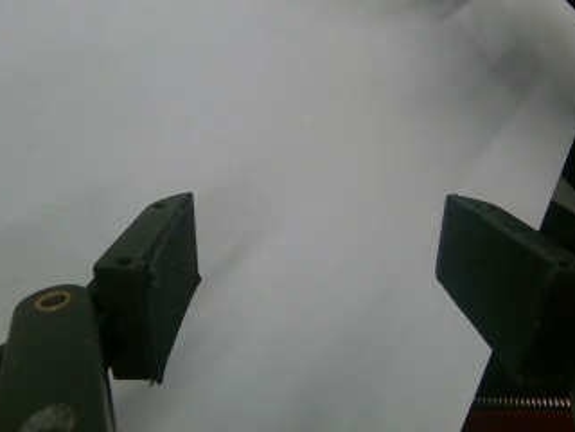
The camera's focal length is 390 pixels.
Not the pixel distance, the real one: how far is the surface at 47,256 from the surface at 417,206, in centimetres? 17.8 cm.
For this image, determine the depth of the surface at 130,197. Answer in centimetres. 15.0 cm.
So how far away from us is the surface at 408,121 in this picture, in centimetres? 24.5 cm.
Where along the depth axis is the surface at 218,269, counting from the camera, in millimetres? 154 mm.
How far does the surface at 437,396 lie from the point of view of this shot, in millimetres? 176 mm.
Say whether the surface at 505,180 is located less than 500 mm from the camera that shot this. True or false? True.
